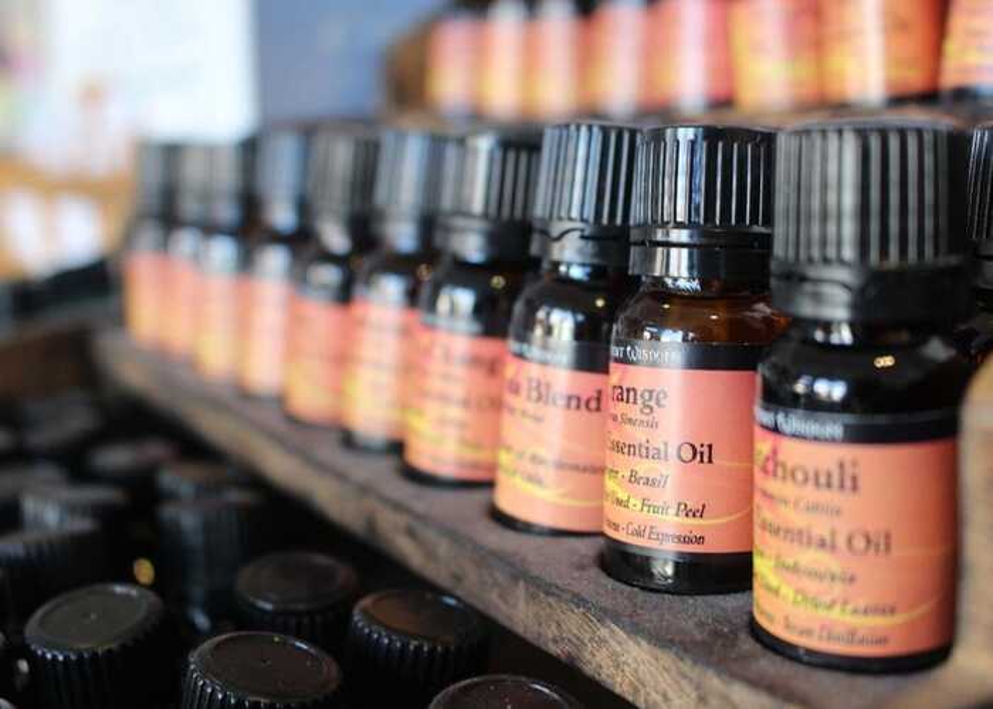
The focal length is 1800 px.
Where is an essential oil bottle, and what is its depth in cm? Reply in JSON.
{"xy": [863, 399], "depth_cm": 23.3}
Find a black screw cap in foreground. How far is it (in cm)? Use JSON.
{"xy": [297, 596], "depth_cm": 31.8}
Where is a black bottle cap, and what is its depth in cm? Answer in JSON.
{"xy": [871, 223], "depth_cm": 23.5}
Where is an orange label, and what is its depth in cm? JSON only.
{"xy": [856, 543], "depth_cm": 23.6}
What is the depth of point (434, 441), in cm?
33.4
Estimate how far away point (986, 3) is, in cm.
32.5
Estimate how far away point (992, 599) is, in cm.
22.7
